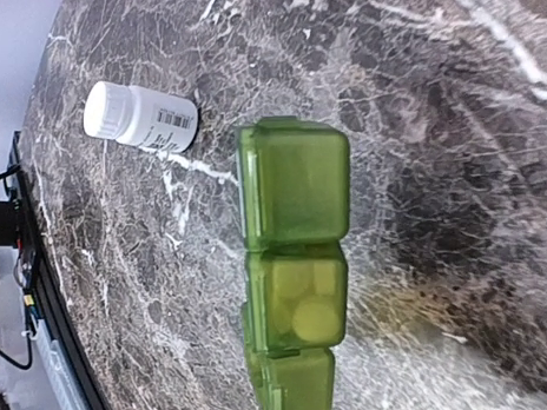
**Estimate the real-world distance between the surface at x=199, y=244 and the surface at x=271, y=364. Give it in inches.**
5.0 in

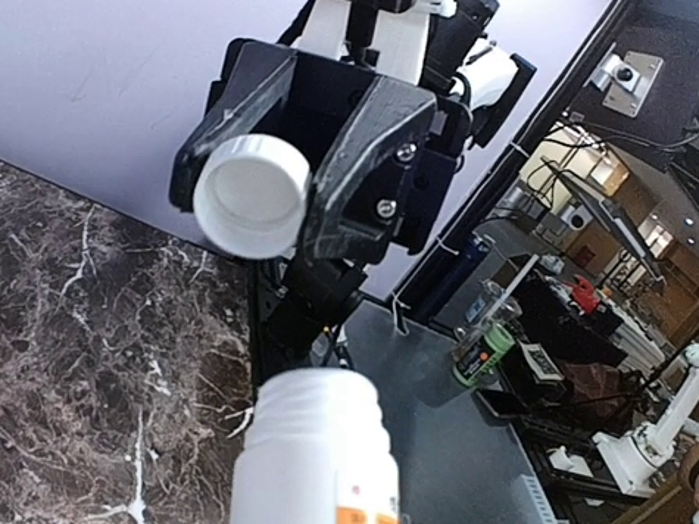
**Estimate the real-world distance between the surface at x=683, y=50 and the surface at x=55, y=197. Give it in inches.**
36.5 in

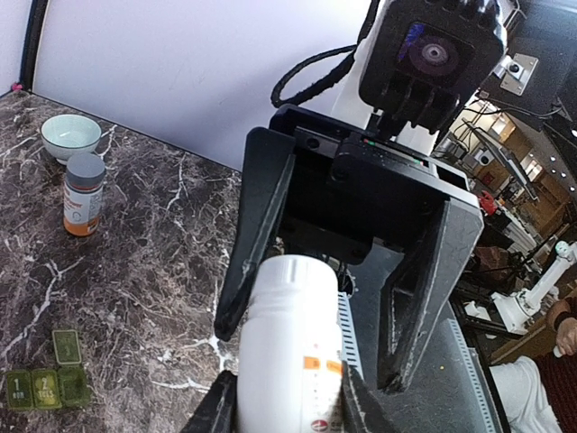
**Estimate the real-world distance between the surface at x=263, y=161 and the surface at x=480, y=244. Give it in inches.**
150.1 in

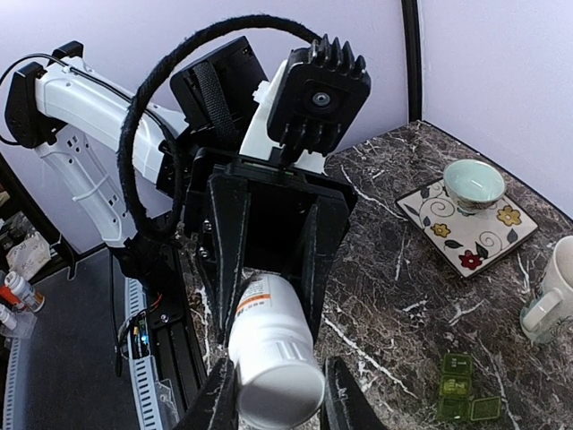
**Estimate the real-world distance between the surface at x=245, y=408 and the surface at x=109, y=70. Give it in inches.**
24.2 in

